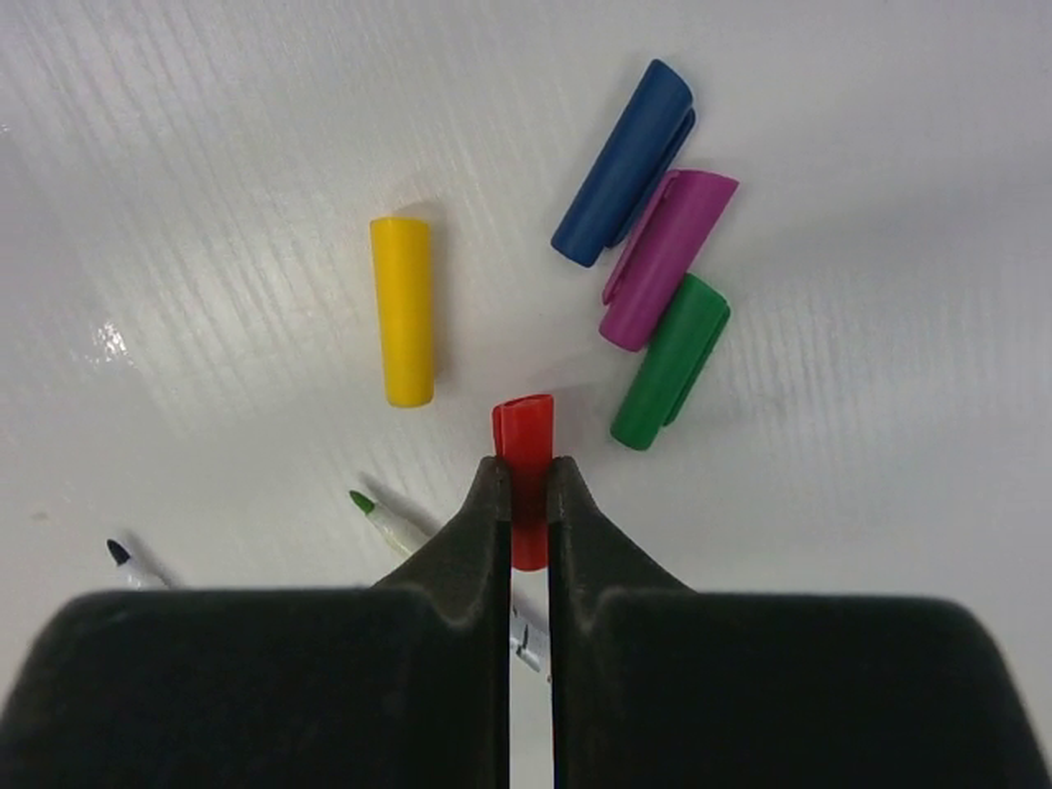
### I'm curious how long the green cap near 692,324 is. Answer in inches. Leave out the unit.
1.6

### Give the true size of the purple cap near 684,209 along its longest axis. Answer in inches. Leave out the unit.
1.6

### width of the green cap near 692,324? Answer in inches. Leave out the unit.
0.5

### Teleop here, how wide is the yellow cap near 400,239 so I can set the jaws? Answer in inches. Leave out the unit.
0.4

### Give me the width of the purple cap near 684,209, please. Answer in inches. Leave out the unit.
0.6

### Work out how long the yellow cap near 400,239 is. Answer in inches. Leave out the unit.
1.6

